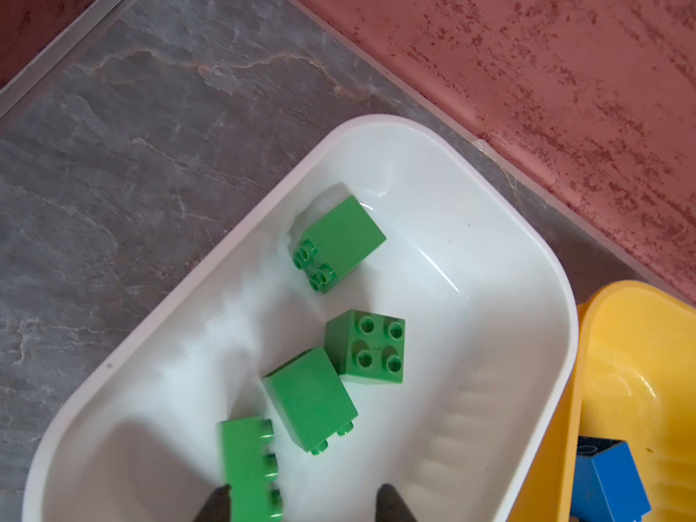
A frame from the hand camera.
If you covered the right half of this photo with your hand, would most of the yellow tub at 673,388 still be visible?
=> no
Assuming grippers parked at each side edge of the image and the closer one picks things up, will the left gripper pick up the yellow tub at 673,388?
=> no
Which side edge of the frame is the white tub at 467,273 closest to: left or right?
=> right
